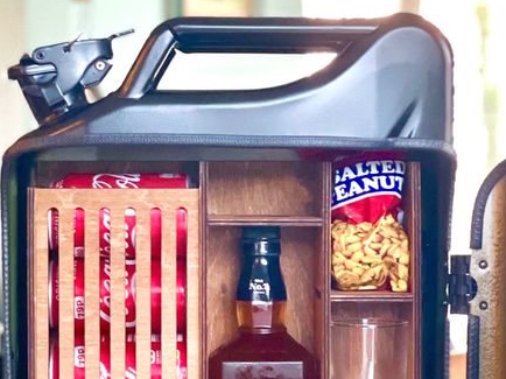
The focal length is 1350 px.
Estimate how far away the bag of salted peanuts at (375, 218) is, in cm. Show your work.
Edges: (371, 159), (370, 291)
Actual size ≈ 7.9 cm
Size in the image = √((371 - 370)² + (291 - 159)²) = 132 px
Distance from the camera = focal length × actual size / size in the image = 1350 × 7.9 / 132 = 80.8 cm
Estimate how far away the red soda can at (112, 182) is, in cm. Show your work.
Edges: (56, 182), (187, 181)
Actual size ≈ 7.9 cm
Size in the image = √((187 - 56)² + (182 - 181)²) = 131 px
Distance from the camera = focal length × actual size / size in the image = 1350 × 7.9 / 131 = 81.4 cm
